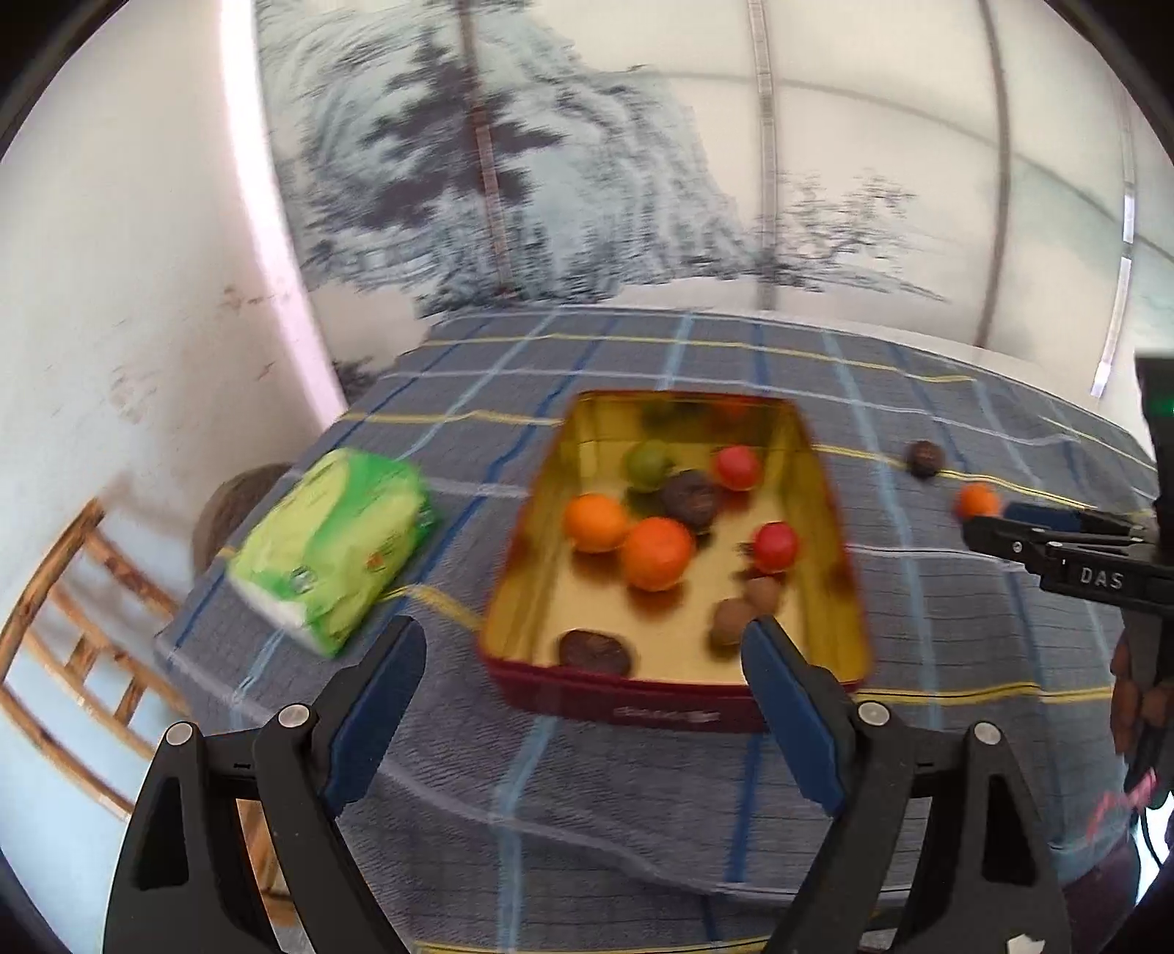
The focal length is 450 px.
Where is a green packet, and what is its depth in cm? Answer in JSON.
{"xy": [320, 558], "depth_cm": 23.1}
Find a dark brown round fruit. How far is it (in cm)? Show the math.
Location: (588, 650)
Opposite edges: (558, 644), (631, 660)
Size in the image = √((631 - 558)² + (660 - 644)²) = 75 px
Real size ≈ 3.5 cm
Distance = focal length · real size / size in the image = 450 · 3.5 / 75 = 21.0 cm
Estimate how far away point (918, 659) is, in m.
0.194
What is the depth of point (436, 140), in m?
0.590
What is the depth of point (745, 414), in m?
0.334
